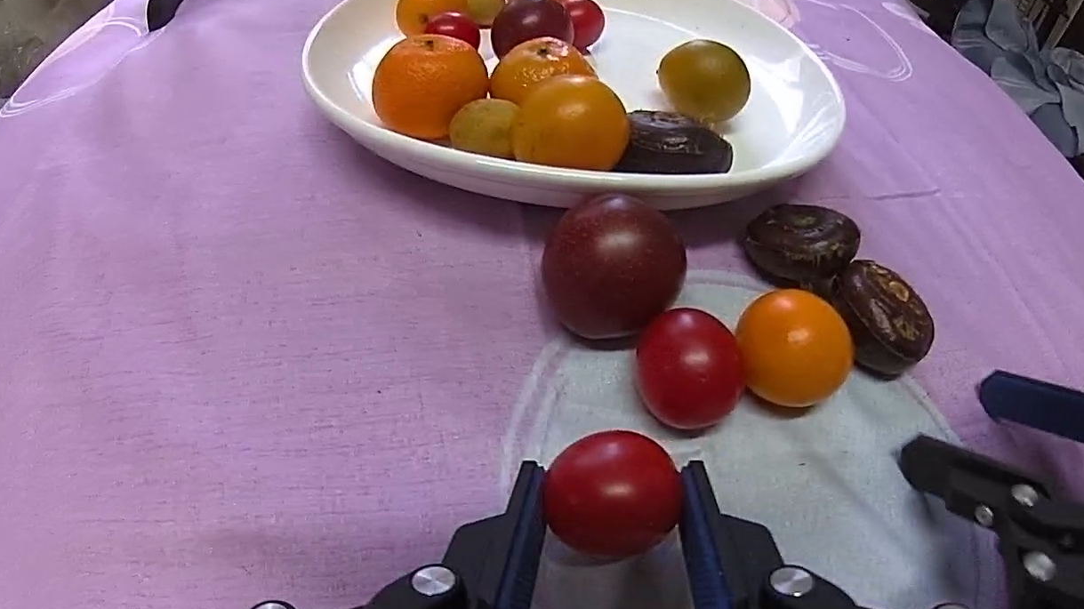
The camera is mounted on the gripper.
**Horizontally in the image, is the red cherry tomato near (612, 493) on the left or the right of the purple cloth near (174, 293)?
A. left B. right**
B

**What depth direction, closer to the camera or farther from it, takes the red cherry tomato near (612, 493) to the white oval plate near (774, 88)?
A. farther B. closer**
A

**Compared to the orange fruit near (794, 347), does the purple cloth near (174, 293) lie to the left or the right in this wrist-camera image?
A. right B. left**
B

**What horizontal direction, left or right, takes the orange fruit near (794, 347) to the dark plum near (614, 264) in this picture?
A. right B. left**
B

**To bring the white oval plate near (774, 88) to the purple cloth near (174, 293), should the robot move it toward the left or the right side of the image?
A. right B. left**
B

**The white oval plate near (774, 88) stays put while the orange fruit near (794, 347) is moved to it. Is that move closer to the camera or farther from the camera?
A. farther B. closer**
A

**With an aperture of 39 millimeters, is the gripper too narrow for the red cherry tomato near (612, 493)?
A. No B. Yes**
A

